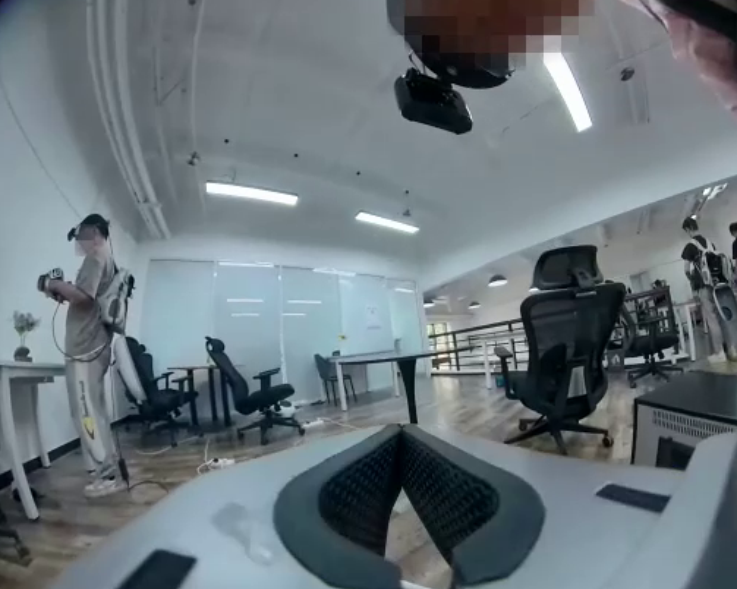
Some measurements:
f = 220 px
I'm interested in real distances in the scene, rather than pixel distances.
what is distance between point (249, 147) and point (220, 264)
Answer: 1.88 m
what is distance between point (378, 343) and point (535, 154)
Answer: 4.72 m
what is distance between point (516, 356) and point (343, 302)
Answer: 3.40 m
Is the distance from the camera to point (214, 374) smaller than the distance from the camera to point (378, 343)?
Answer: yes
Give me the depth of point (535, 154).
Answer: 2.97 m
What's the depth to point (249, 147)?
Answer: 2.94 m
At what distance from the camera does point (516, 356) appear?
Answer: 3.31 m
